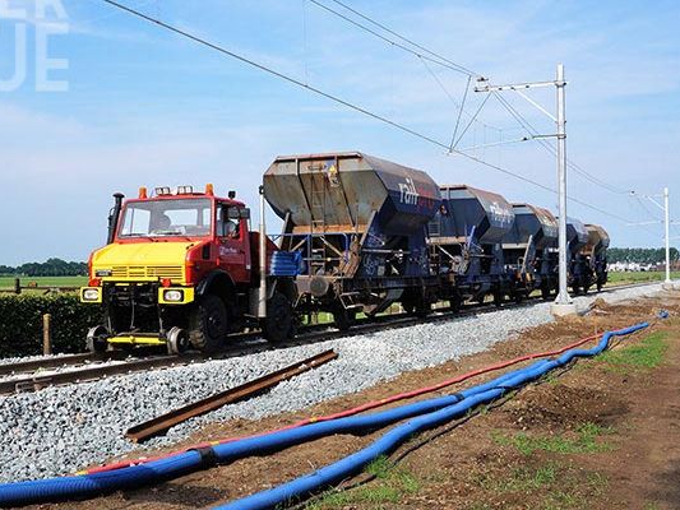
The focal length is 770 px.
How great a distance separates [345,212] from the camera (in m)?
18.5

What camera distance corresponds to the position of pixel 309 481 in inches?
219

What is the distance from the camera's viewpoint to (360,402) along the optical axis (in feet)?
31.0

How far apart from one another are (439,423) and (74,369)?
6.09 meters

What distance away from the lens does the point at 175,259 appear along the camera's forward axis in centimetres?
1289

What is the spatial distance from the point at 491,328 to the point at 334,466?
46.7ft

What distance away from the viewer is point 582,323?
73.9 ft

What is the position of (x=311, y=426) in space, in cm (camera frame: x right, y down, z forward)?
(-26, 158, 713)

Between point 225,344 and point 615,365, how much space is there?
7091mm

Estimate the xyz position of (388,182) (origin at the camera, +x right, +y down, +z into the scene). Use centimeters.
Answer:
(112, -167, 1811)

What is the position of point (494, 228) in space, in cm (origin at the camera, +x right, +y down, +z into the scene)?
(518, -88, 2657)

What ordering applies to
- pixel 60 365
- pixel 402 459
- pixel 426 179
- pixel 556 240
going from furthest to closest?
pixel 556 240
pixel 426 179
pixel 60 365
pixel 402 459

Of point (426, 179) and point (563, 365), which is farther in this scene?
point (426, 179)

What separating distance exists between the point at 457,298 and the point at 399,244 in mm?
5160

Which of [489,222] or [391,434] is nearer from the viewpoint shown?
[391,434]

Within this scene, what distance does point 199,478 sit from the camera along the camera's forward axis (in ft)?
19.4

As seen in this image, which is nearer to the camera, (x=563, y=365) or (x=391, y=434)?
(x=391, y=434)

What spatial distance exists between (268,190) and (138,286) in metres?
6.41

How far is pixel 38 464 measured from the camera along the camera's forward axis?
6.31 metres

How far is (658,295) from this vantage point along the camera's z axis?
150 ft

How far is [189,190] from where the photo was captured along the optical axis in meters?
14.1

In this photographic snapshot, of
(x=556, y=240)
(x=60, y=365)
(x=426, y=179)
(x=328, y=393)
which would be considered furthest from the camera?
(x=556, y=240)

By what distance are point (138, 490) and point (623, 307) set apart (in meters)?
26.5
